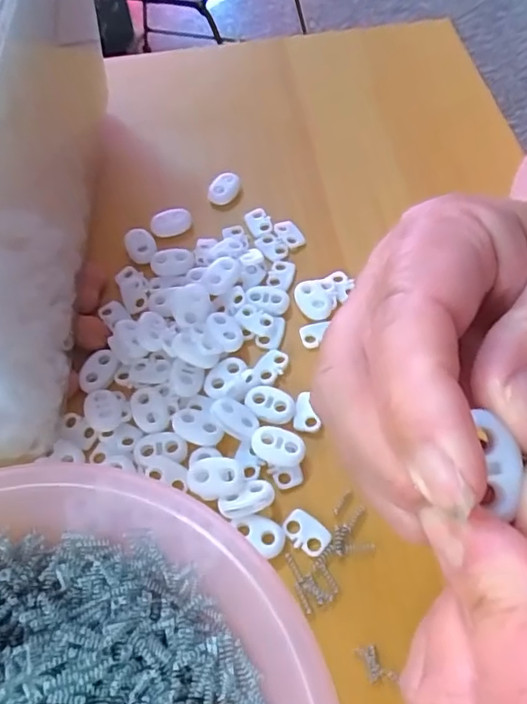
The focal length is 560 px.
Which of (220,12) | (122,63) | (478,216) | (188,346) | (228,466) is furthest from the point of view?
(220,12)

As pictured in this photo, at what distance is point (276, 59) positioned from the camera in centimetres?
40.9

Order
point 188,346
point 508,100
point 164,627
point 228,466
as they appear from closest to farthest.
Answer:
point 164,627 → point 228,466 → point 188,346 → point 508,100

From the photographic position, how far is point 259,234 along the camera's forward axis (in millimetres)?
297

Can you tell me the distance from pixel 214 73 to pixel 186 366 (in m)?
0.268

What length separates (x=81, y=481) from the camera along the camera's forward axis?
0.198 m

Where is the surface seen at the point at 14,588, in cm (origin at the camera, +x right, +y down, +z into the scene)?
(-8.7, 8.3, 19.7)

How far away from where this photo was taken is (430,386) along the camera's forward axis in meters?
0.103

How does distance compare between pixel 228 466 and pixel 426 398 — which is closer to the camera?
pixel 426 398

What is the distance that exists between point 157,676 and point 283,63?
1.299ft

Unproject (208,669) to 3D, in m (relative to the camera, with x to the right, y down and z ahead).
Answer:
(-0.018, 0.103, 0.183)

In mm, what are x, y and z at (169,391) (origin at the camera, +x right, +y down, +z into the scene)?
(-42, 18, 247)

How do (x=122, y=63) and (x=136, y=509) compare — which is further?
(x=122, y=63)

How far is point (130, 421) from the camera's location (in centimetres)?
24.3

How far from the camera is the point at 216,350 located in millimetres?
249

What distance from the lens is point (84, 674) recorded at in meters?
0.182

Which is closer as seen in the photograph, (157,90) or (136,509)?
(136,509)

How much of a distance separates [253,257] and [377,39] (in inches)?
9.73

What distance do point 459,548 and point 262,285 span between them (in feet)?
0.638

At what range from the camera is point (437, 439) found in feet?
0.327

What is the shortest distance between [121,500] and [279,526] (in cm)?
6.1

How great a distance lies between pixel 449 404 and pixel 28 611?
6.66 inches

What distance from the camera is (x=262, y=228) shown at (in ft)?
0.982
